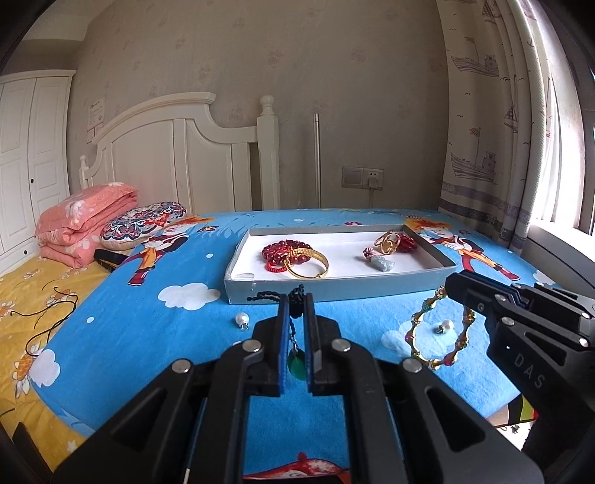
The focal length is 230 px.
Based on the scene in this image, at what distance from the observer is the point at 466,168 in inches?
21.10

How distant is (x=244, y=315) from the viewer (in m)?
0.221

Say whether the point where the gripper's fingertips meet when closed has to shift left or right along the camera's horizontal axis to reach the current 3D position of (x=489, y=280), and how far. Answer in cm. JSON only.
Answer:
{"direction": "right", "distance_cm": 12.8}

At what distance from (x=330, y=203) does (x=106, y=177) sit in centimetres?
141.1

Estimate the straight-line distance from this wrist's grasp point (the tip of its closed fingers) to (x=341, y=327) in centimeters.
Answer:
10.8

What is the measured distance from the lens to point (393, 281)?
0.247 metres

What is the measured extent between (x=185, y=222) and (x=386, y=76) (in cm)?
95.3

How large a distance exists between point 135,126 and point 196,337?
1.289 m

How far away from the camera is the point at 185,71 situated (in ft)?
2.699

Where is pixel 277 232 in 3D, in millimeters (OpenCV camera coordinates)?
(-33, -23, 399)

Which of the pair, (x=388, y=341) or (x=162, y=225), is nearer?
(x=388, y=341)

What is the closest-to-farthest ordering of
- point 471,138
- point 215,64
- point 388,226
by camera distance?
point 388,226 < point 471,138 < point 215,64

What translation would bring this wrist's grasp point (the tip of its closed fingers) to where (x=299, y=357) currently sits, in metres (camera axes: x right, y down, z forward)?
(0.002, 0.027, -0.014)

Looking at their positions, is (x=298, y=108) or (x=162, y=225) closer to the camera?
(x=162, y=225)

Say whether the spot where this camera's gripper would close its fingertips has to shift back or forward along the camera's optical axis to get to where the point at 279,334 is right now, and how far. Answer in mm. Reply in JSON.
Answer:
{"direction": "back", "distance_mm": 45}

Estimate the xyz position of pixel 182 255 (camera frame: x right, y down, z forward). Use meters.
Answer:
(-0.207, 0.019, 0.378)

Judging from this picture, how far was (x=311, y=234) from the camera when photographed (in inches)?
15.80

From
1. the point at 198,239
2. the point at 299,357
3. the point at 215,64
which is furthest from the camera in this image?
the point at 215,64

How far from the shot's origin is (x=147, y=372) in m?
0.151

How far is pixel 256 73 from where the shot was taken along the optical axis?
2.626ft

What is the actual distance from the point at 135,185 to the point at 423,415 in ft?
4.713

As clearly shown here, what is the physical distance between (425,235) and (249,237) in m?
0.367

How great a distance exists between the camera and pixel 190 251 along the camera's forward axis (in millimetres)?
394

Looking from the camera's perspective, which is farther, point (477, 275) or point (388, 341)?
point (388, 341)

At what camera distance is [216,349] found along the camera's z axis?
0.621ft

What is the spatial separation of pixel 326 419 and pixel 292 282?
0.466 feet

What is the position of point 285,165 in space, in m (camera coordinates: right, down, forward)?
(-0.047, -0.341, 0.939)
